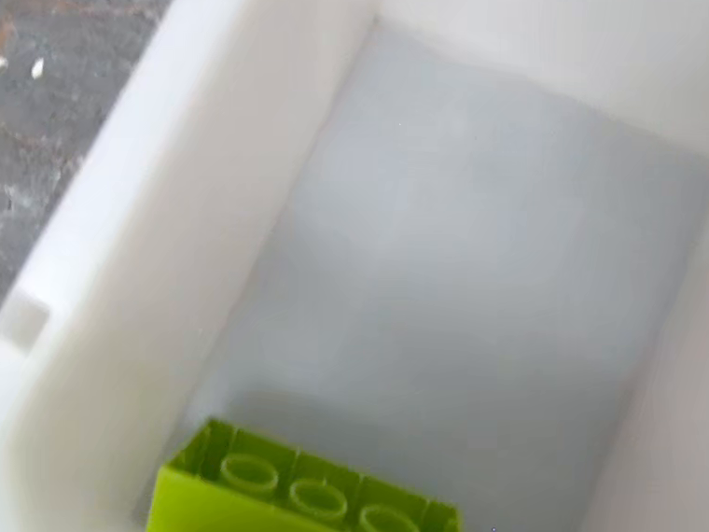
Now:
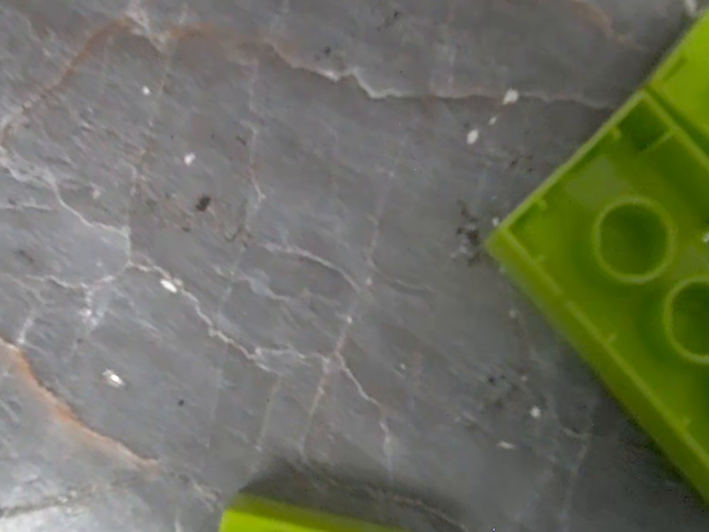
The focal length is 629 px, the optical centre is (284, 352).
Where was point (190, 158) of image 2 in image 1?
out of view
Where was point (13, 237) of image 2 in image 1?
out of view
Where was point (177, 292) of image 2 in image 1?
out of view
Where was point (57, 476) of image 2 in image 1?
out of view
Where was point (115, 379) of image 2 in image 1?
out of view
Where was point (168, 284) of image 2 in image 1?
out of view
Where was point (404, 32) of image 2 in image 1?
out of view
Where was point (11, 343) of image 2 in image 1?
out of view
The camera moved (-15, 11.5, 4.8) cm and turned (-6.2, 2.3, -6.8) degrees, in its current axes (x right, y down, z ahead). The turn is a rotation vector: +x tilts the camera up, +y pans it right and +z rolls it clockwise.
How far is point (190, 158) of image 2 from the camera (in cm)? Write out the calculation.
Match in image 1: out of view, so can't triangulate
Depth ~ 11.6 cm
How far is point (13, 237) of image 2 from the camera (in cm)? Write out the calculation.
Match in image 1: out of view, so can't triangulate
Depth ~ 11.6 cm
